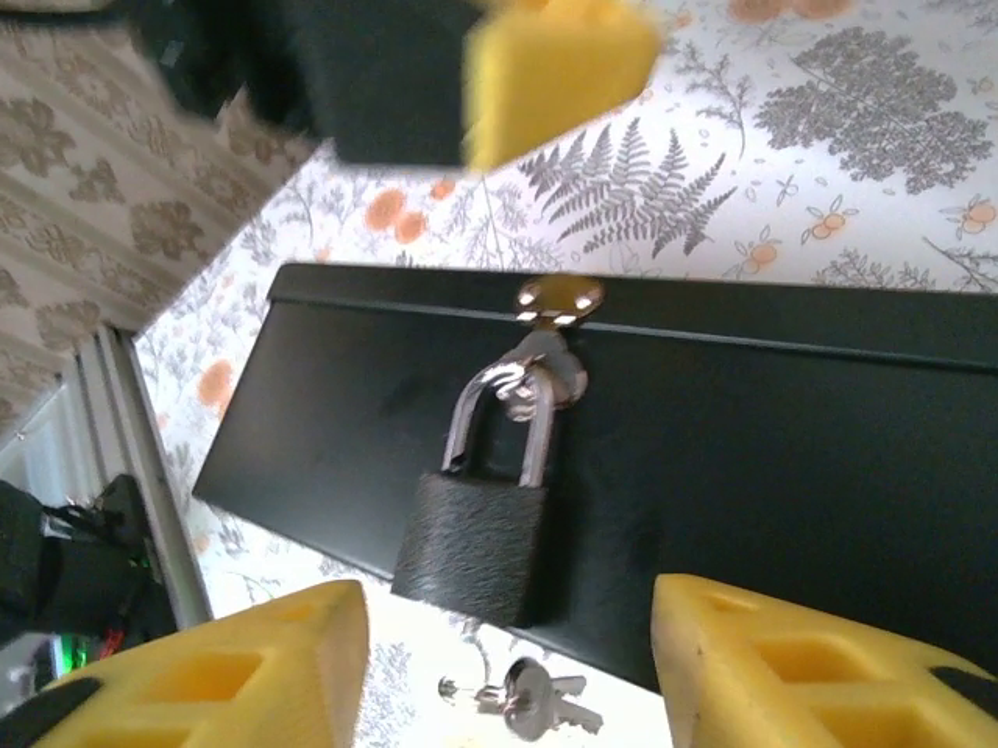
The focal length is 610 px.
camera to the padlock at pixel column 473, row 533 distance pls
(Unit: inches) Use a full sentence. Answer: Seen from the camera, the padlock at pixel column 473, row 533 lies at a depth of 5.1 inches.
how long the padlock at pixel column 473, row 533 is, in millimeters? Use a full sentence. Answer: Judging from the image, the padlock at pixel column 473, row 533 is about 56 millimeters long.
